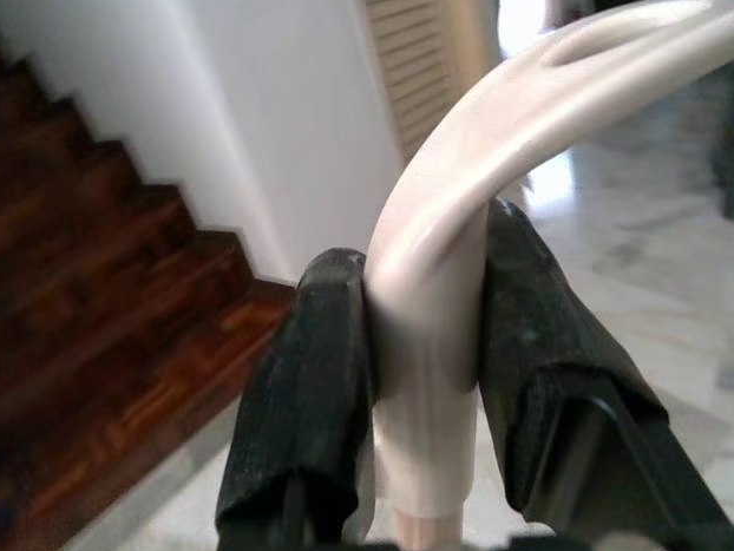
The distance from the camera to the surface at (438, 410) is 86mm.
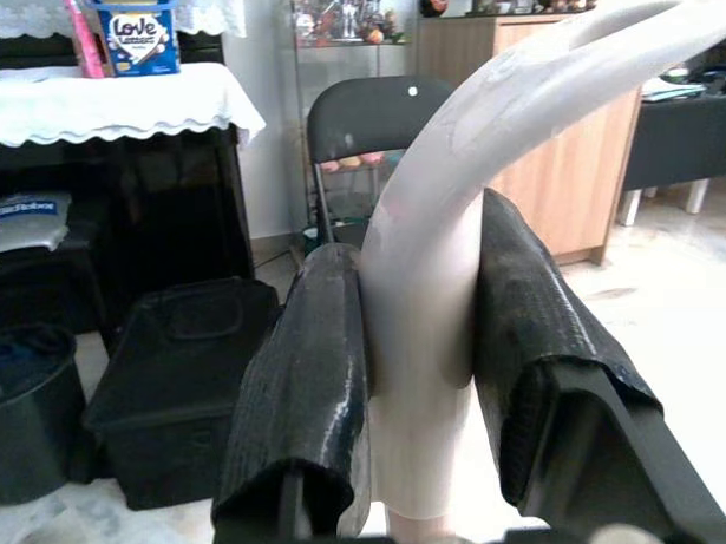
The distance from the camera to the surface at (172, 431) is 839mm.
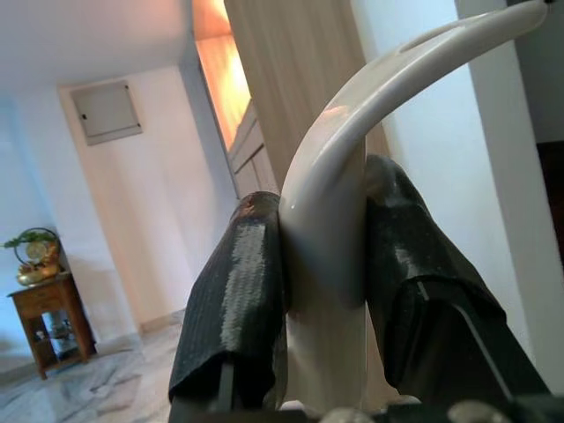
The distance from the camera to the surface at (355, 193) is 69mm.
